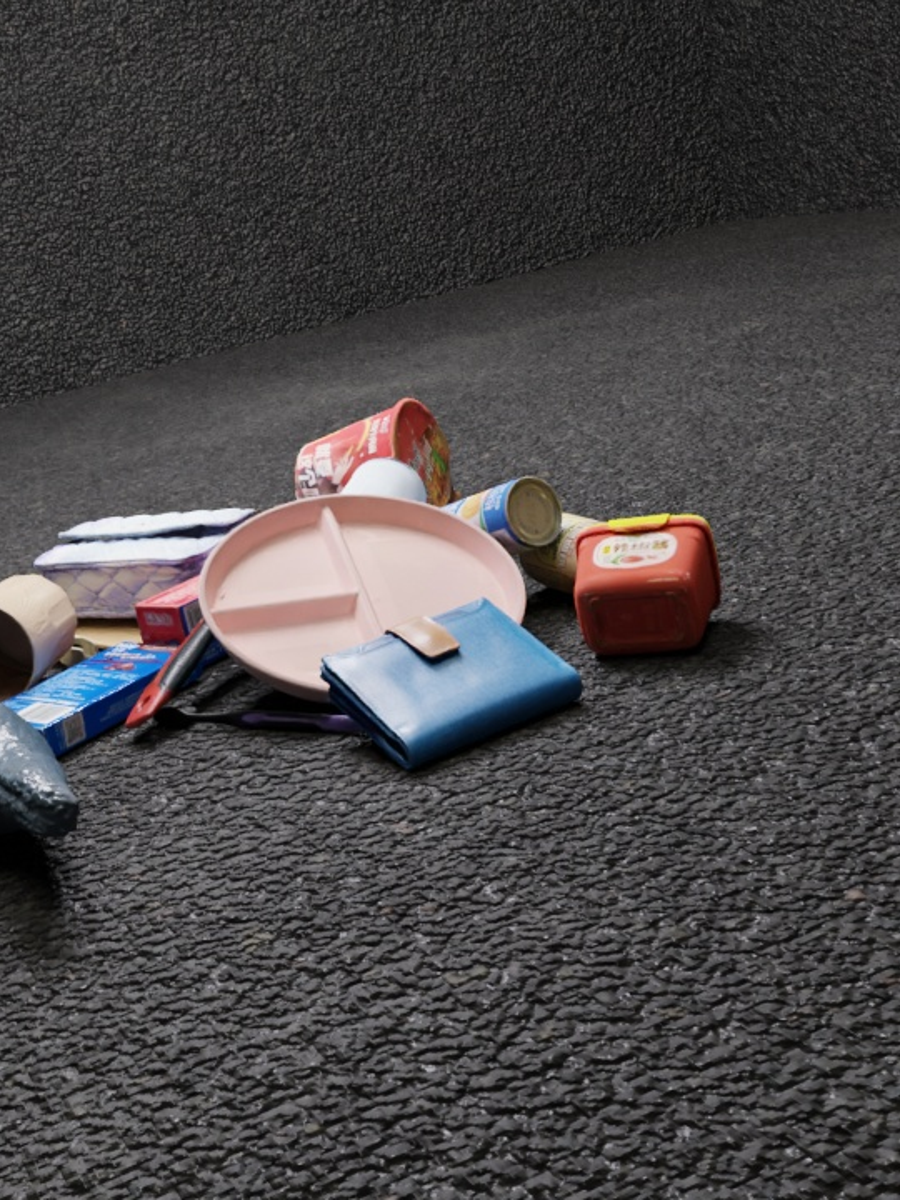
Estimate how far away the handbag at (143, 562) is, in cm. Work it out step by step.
Edge pixels: (33, 565), (253, 508)
True size ~ 20.0 cm
Apparent size = sqrt((253 - 33)**2 + (565 - 508)**2) = 227 px
Focal length ~ 1530 px
Depth = focal length * true size / apparent size = 1530 * 20.0 / 227 = 134.8 cm
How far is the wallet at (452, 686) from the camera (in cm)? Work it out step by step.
Edge pixels: (320, 671), (582, 687)
True size ~ 16.4 cm
Apparent size = sqrt((582 - 320)**2 + (687 - 671)**2) = 262 px
Depth = focal length * true size / apparent size = 1530 * 16.4 / 262 = 95.8 cm
